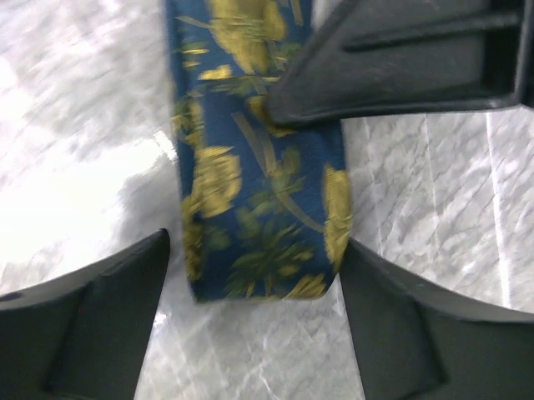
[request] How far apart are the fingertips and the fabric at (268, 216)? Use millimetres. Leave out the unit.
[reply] 44
